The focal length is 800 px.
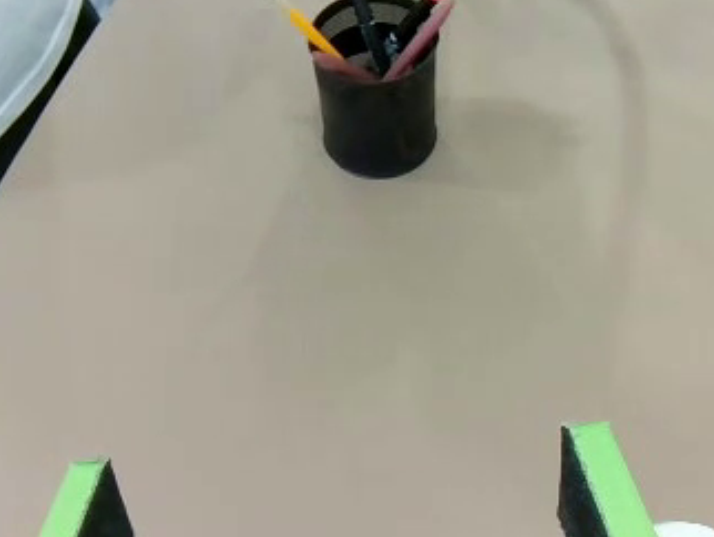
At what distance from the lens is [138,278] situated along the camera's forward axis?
0.531m

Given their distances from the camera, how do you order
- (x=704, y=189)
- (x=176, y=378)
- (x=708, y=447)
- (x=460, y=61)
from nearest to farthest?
(x=708, y=447), (x=176, y=378), (x=704, y=189), (x=460, y=61)

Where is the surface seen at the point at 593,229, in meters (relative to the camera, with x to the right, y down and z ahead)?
(0.160, -0.025, 0.530)

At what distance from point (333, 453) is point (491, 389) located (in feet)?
0.335

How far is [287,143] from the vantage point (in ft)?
1.900

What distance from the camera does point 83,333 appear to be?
0.513 metres

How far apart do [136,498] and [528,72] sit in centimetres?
41.6

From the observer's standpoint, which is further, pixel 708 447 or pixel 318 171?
pixel 318 171

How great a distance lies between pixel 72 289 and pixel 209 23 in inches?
10.21

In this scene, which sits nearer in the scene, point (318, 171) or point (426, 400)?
point (426, 400)

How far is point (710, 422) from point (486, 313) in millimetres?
158

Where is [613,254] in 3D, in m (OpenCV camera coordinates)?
(0.171, -0.009, 0.519)

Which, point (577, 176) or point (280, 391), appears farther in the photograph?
point (577, 176)

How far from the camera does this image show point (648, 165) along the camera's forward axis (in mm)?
553

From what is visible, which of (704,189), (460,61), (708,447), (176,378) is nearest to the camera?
(708,447)

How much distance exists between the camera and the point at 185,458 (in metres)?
0.470

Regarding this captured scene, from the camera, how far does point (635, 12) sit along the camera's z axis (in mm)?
626

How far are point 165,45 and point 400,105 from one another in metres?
0.244

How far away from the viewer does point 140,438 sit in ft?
1.566

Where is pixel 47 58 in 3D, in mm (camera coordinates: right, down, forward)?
(-315, -212, 760)

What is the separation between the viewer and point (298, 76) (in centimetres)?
61.0

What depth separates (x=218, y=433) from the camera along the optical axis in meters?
0.477

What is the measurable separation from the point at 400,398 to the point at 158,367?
0.154 meters
